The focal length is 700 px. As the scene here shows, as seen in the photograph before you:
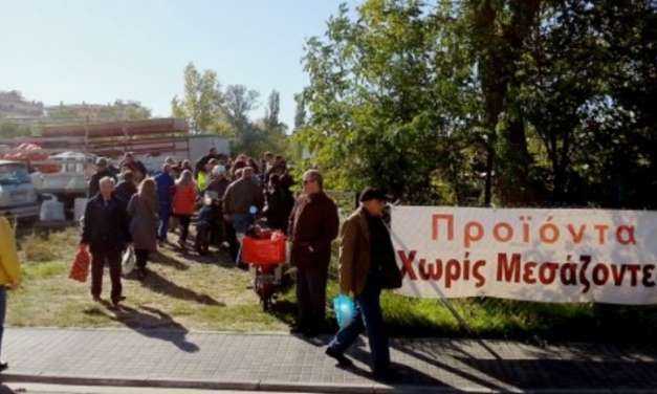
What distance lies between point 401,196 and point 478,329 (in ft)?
9.78

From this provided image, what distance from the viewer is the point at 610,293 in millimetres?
8484

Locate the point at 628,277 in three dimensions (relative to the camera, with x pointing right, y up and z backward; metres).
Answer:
(3.61, -0.97, -8.45)

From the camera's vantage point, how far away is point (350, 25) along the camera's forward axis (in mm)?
11117

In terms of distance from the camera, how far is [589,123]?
1053 centimetres

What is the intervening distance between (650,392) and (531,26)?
6.01 metres

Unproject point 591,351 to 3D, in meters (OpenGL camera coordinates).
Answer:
(3.01, -1.77, -8.03)

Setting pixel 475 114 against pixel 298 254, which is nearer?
pixel 298 254

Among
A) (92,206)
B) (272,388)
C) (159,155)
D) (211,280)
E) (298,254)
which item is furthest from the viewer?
(159,155)

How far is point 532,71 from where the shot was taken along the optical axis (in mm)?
10547

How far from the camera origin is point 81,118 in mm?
49156

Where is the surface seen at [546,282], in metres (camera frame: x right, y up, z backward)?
(2.64, -1.04, -8.51)

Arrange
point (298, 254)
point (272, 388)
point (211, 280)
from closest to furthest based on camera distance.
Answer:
point (272, 388) < point (298, 254) < point (211, 280)

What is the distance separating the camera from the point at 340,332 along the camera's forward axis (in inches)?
289

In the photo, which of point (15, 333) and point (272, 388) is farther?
point (15, 333)

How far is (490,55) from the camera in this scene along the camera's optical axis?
1065cm

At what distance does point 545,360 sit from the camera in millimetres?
7664

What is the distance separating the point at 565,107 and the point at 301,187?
14.8ft

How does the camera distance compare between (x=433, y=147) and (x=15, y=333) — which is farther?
(x=433, y=147)

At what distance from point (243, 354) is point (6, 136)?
231ft

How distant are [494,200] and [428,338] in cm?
355

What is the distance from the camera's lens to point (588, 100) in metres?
10.3

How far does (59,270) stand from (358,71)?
20.7ft
